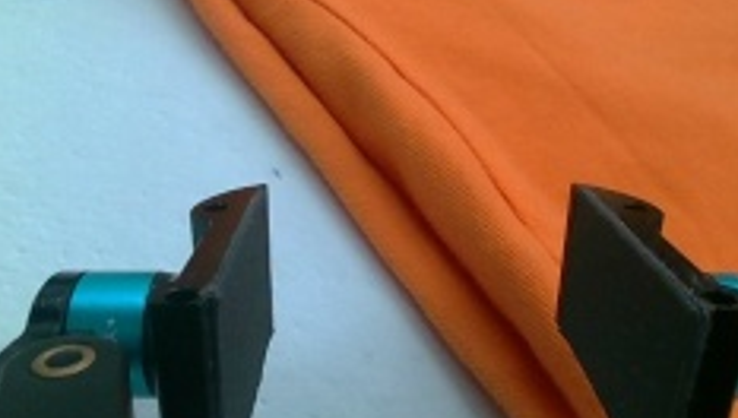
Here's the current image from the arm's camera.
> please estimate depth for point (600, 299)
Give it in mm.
95 mm.
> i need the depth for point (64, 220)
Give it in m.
0.138 m.
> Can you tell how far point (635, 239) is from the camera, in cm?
8.9 cm.
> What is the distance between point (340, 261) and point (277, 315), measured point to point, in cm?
2.0 cm.
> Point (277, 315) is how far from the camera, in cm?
13.6 cm.
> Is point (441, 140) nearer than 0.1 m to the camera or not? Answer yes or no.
No.
